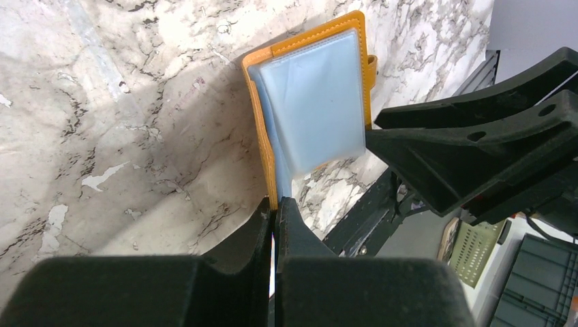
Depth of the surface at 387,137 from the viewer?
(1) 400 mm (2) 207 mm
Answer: 2
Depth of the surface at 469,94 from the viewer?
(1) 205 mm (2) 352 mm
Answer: 1
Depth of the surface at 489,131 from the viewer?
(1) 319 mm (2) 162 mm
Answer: 2
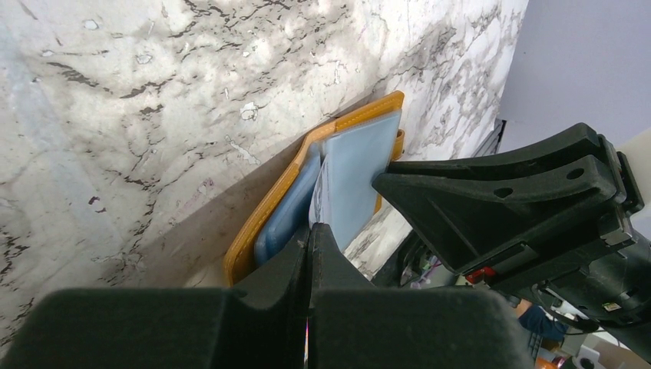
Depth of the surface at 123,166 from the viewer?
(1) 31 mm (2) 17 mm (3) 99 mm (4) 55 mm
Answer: 3
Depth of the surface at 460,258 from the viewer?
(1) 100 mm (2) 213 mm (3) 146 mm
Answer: 2
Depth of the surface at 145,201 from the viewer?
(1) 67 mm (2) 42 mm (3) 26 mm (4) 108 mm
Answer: 4
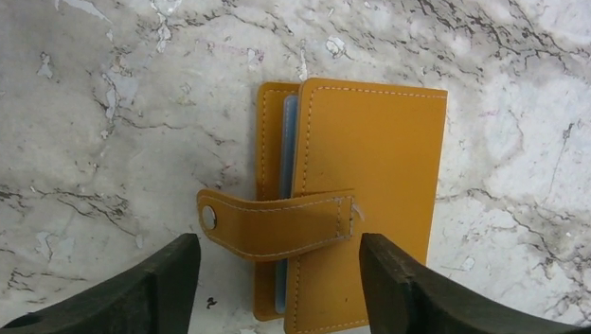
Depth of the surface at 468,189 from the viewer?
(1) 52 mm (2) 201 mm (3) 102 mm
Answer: 2
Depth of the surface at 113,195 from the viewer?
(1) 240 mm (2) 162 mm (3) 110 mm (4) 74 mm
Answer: 2
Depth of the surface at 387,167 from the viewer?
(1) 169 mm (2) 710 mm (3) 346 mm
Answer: 1
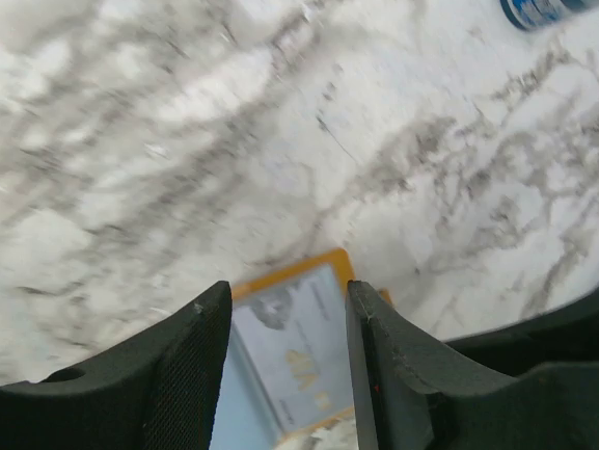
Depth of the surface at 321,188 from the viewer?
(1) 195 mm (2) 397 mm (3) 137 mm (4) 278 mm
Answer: 4
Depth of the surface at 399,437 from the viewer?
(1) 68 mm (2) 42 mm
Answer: 1
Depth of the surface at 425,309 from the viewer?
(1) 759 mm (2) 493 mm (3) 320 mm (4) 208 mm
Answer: 3
